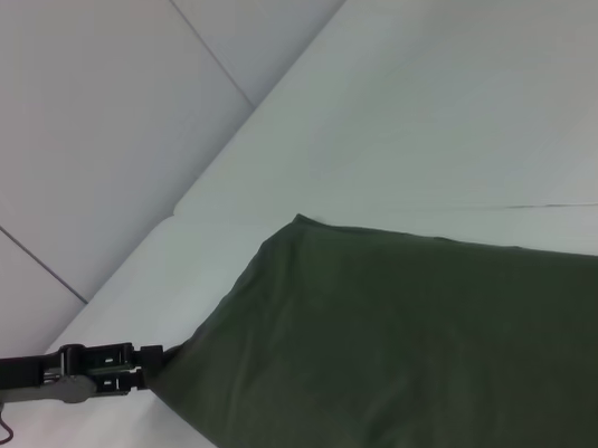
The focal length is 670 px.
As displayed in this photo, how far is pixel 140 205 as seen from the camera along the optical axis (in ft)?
3.141

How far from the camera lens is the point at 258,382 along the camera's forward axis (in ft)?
1.751

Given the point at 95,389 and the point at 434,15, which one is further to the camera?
the point at 434,15

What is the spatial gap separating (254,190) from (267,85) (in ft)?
0.996

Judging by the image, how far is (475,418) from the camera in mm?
386

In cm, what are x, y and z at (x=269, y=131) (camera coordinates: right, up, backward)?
(-4.0, 12.9, -94.1)

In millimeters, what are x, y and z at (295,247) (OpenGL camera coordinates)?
(-3, -23, -654)

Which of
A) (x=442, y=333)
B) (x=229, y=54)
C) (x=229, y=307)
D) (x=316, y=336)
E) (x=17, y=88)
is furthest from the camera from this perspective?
(x=229, y=54)

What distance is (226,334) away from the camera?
0.602 meters

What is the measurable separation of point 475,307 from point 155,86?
65.0 cm

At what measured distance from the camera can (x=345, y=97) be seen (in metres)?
0.856

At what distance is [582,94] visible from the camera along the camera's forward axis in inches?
21.73

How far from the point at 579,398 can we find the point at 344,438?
0.499 feet

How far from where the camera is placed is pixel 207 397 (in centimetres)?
55.8

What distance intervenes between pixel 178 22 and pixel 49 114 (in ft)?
0.748

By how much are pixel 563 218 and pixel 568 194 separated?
0.92 inches

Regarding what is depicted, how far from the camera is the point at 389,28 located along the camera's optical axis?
0.940 metres

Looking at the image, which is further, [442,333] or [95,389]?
[95,389]

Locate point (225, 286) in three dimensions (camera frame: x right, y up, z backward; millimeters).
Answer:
(-76, -64, -694)

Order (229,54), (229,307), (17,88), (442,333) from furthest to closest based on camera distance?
(229,54) > (17,88) > (229,307) > (442,333)

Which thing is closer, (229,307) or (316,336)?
(316,336)

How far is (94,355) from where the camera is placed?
59.0 centimetres

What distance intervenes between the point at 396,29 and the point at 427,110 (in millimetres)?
268
